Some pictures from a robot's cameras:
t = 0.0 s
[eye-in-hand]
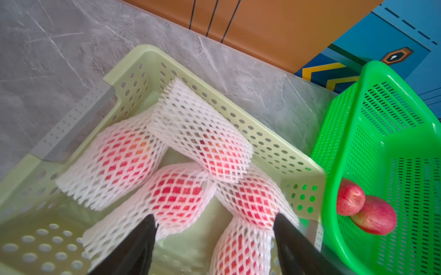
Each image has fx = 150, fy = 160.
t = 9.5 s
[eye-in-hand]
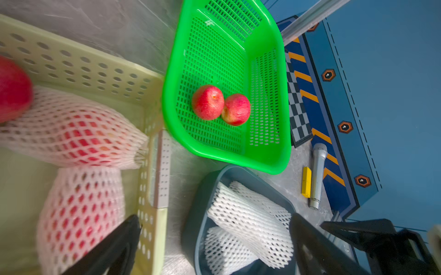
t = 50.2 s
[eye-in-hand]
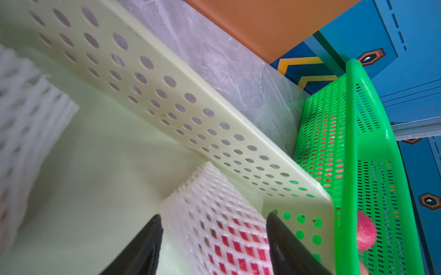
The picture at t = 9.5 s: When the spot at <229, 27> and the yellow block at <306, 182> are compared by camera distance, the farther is the yellow block at <306, 182>.
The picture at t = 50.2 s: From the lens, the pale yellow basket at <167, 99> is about 11 cm away.
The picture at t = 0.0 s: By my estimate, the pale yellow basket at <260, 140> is 22 cm from the camera.
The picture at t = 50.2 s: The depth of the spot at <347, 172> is 16 cm.
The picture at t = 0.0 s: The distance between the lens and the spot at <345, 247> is 18 cm.
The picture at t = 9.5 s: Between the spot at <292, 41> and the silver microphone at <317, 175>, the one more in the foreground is the silver microphone at <317, 175>.
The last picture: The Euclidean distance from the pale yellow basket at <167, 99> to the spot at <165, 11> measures 15 cm.
